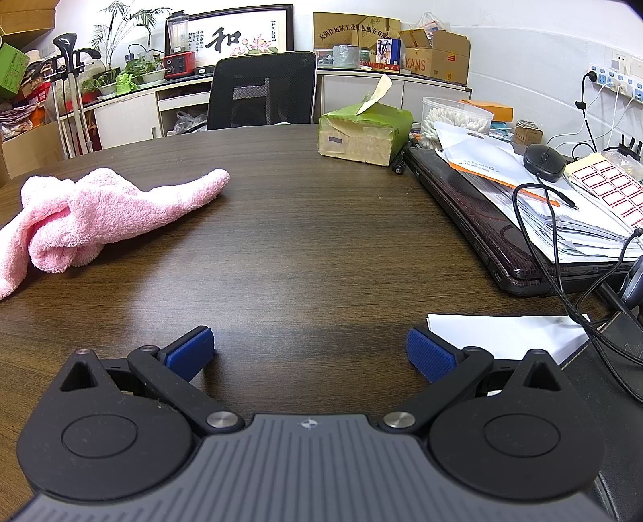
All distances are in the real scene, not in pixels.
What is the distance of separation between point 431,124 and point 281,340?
1.204ft

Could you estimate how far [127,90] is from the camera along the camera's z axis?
3.850 feet

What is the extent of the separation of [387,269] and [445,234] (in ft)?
0.244

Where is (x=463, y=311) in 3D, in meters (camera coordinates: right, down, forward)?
(0.092, 0.031, 0.164)

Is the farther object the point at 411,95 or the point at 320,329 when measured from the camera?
the point at 411,95

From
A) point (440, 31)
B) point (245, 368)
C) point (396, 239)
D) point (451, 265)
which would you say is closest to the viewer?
point (245, 368)

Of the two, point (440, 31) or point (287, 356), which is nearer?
point (287, 356)

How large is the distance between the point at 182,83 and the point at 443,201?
4.780ft

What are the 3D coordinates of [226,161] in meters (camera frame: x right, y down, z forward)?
(-0.110, -0.126, 0.353)

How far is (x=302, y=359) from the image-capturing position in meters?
0.142

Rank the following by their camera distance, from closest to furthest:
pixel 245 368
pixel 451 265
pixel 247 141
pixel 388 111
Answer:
pixel 245 368 → pixel 451 265 → pixel 388 111 → pixel 247 141

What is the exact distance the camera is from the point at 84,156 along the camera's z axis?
0.460 metres

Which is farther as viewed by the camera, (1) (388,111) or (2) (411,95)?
(2) (411,95)

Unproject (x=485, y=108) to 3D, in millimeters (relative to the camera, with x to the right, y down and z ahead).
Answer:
(681, -601, 918)

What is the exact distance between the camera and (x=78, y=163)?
43.0 centimetres

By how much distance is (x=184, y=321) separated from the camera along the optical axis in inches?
6.24

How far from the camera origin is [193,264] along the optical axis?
7.80 inches

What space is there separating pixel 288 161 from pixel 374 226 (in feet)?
0.545

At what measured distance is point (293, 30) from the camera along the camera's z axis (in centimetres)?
149.5

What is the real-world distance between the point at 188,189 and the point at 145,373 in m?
0.213

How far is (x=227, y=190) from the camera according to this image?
28.8 centimetres

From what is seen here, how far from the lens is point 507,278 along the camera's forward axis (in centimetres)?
15.7

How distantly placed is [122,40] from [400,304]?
2.236m
